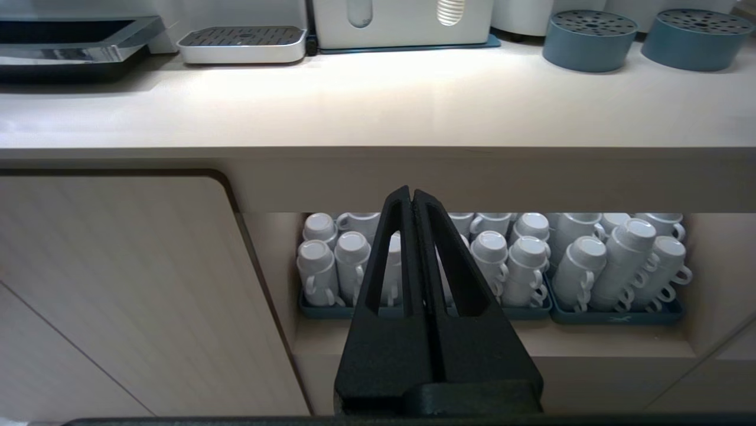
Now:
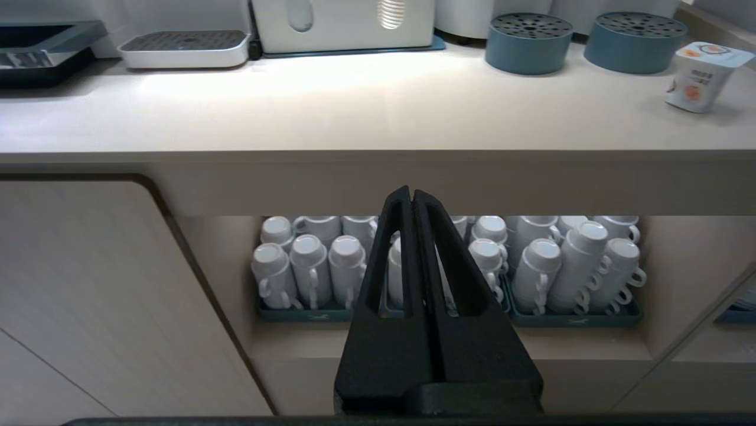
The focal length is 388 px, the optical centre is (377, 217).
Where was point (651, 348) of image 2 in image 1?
[694, 346]
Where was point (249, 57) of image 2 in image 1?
[306, 52]
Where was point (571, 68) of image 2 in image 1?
[632, 65]
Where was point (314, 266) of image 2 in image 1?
[360, 263]
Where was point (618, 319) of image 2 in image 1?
[660, 317]
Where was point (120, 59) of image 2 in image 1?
[176, 54]
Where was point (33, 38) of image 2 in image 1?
[100, 33]
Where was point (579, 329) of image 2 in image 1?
[620, 327]
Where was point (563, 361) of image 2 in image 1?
[605, 358]
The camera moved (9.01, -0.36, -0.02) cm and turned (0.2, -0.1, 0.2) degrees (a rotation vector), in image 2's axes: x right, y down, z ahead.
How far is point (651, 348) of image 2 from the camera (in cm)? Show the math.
Match in image 1: (694, 346)
Lens distortion: small
Without the rotation = (694, 346) rotated by (-0.2, 0.1, -0.2) degrees = (696, 347)
Parallax in x = 696 - 651 = 45 px
Pixels from centre = 696 - 377 = 319 px
Depth = (focal length × move right - pixels from centre × move ahead) / parallax = (388 × 9.01 - 319 × (-0.02)) / 45 = (3495.88 - (-6.38)) / 45 = 3502.26 / 45 = 77.8 cm
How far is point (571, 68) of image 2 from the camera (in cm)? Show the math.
Match in image 1: (632, 65)
Lens distortion: small
Without the rotation = (632, 65) rotated by (-0.2, 0.1, -0.2) degrees = (632, 65)
Parallax in x = 632 - 571 = 61 px
Pixels from centre = 632 - 377 = 255 px
Depth = (focal length × move right - pixels from centre × move ahead) / parallax = (388 × 9.01 - 255 × (-0.02)) / 61 = (3495.88 - (-5.1)) / 61 = 3500.98 / 61 = 57.4 cm
